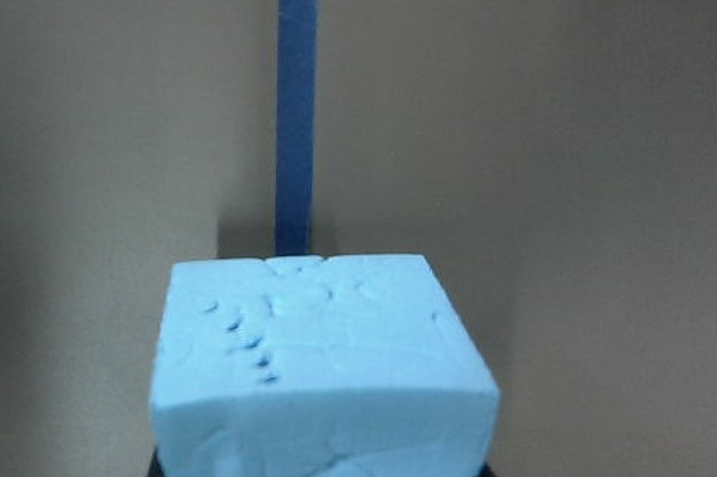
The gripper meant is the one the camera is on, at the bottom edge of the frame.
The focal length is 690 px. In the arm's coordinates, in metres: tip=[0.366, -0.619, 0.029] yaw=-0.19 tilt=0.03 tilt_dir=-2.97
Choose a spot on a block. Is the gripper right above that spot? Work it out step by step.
Block: pixel (322, 400)
Spot straight below the gripper: (308, 455)
Offset right in the picture ≈ 0.002 m
Offset up in the picture ≈ 0.029 m
Picture right, in the arm's axes = (cos(yaw), sin(yaw)) = (cos(-0.19), sin(-0.19)) = (0.982, -0.189)
Picture up, in the arm's axes = (-sin(yaw), cos(yaw)) = (0.189, 0.982)
Move = offset right × picture right + offset up × picture up = 0.002 × (0.982, -0.189) + 0.029 × (0.189, 0.982) = (0.007, 0.028) m
Goal = tip + move = (0.366, -0.619) + (0.007, 0.028) = (0.373, -0.591) m
Distance to move = √(0.007² + 0.028²) = 0.029 m
Lined up (within 0.02 m)? 0.029 ≥ 0.02, so no
